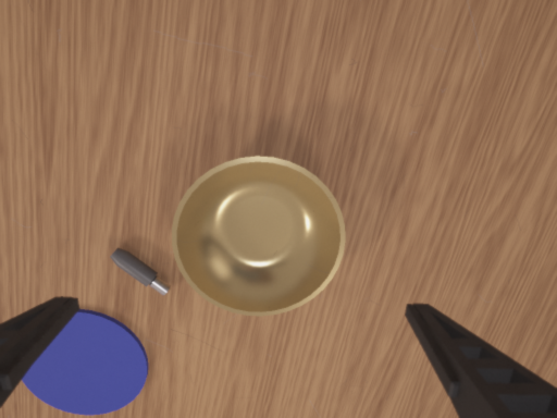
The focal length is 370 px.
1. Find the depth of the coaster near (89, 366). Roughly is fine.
about 28 centimeters
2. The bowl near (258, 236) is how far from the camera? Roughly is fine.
about 25 centimeters
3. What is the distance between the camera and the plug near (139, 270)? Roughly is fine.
about 25 centimeters
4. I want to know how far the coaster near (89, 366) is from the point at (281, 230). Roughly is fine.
about 18 centimeters
